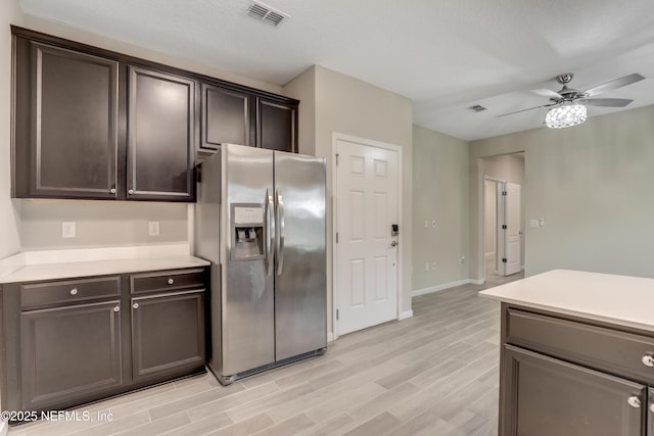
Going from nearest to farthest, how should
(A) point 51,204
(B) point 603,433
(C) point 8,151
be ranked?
(B) point 603,433 < (C) point 8,151 < (A) point 51,204

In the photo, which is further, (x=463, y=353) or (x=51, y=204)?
(x=463, y=353)

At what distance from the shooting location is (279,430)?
1828 mm

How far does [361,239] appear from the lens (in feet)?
11.3

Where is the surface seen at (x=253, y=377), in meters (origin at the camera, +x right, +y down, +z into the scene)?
(-0.59, 1.29, 2.44)

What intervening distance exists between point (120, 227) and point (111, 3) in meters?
1.70

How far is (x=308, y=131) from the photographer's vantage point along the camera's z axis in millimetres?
3139

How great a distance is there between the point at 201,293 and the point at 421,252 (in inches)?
142

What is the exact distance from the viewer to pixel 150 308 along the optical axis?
2.25 metres

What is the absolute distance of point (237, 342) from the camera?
2336 millimetres

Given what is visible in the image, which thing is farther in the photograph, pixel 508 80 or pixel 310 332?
pixel 508 80

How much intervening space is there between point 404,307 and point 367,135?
220 centimetres

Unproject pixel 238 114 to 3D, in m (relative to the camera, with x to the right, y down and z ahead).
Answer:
(-0.85, -0.99, 2.90)

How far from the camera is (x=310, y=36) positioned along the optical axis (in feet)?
8.38

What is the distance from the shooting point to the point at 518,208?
6.95 metres

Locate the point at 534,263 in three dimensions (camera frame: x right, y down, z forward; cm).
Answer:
(345, 76, 501)

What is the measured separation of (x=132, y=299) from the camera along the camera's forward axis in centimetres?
217

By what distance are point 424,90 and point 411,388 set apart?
10.4 ft

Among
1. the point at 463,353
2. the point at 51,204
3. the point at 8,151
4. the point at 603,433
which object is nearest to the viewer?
the point at 603,433

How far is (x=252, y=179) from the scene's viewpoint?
2387 millimetres

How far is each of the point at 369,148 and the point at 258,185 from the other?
1599 millimetres

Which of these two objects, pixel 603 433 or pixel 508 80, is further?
pixel 508 80

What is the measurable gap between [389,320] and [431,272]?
5.90 feet
